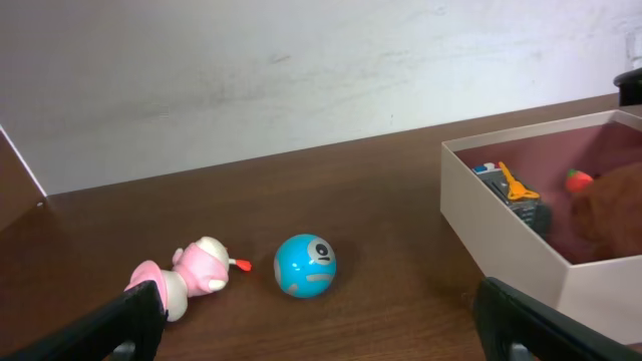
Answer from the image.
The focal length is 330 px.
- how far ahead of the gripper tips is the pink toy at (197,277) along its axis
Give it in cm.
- Looks like 17.5 cm.
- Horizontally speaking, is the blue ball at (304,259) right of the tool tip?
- no
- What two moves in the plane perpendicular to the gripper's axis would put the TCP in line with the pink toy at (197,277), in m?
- The alignment correction needed for the pink toy at (197,277) in the gripper frame is 0.123 m to the left and 0.154 m down.
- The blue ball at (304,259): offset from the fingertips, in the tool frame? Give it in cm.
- In the gripper frame, the offset from the fingertips to the blue ball at (304,259) is 1.5 cm to the left, 11.7 cm down and 15.8 cm forward.
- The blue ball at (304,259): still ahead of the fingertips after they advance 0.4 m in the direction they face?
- no
